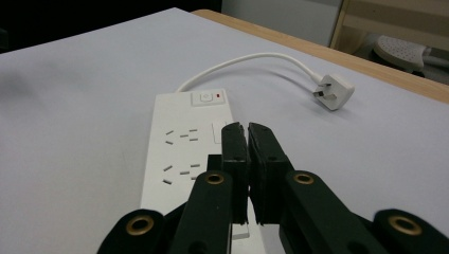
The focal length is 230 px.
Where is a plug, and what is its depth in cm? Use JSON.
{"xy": [334, 91], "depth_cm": 27.3}
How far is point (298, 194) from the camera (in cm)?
6.3
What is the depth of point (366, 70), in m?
0.381
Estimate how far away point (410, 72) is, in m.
1.458
